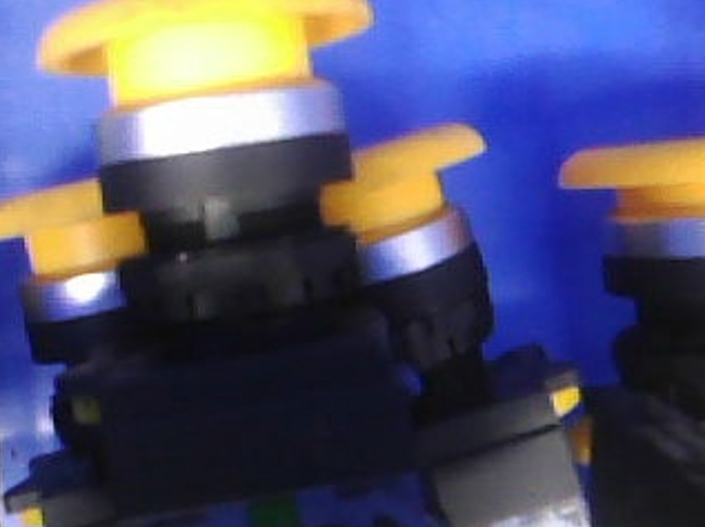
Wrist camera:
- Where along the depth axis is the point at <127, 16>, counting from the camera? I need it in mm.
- approx. 114 mm
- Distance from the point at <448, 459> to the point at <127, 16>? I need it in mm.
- approx. 74 mm
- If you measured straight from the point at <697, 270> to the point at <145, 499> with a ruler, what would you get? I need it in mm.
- approx. 80 mm
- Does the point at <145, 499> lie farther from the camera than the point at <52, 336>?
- no
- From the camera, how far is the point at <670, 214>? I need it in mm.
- approx. 151 mm
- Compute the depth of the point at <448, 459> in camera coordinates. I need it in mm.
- approx. 150 mm
